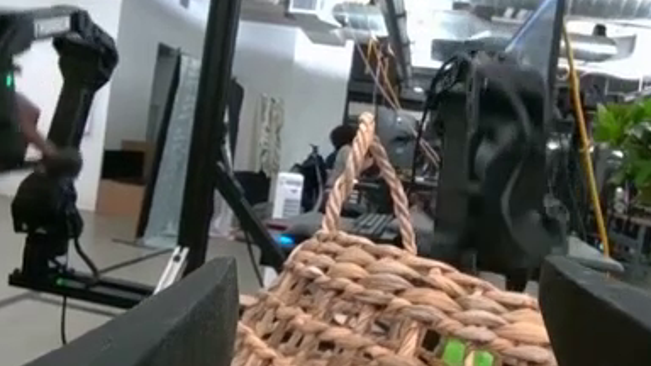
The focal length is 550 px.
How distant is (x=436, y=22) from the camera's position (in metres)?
5.159

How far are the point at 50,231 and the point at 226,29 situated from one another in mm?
407

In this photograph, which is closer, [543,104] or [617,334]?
[617,334]

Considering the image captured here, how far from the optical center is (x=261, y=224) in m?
0.795

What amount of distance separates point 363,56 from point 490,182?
16.624 feet

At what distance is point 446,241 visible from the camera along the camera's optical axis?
1.878 feet

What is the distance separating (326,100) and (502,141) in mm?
5089

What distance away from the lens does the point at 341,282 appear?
0.809ft

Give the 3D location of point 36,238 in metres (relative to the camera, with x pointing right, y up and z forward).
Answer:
(-0.440, -0.084, 0.855)

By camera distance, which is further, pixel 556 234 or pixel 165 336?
pixel 556 234

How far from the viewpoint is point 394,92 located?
5.265m

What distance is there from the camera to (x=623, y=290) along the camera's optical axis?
8.6 centimetres

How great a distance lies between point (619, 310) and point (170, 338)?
64mm

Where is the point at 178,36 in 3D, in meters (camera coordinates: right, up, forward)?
(-1.546, 1.552, 5.903)

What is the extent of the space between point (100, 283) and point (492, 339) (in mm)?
793

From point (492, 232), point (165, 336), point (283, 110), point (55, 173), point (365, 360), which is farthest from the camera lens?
point (283, 110)

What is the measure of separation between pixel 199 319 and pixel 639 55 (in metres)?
5.624

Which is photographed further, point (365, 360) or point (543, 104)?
point (543, 104)

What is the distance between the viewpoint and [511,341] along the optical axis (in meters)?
0.211

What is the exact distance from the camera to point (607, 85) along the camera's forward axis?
4.934m

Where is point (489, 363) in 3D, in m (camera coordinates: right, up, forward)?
(0.064, -0.071, 0.213)

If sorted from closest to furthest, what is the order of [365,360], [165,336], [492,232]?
[165,336]
[365,360]
[492,232]

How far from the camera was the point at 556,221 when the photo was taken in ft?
1.862
